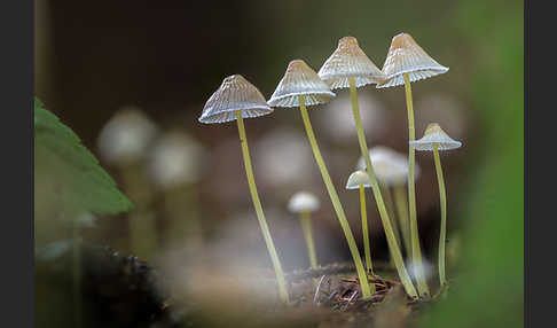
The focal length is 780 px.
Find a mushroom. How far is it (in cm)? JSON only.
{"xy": [409, 72], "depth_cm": 24.0}
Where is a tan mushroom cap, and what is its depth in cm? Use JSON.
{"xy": [234, 101], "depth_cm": 23.0}
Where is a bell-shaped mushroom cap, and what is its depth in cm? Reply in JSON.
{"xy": [408, 62], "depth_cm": 22.7}
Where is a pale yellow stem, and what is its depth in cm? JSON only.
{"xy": [413, 195], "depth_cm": 23.1}
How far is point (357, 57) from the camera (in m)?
0.225
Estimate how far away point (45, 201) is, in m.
0.216
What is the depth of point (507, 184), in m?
0.168
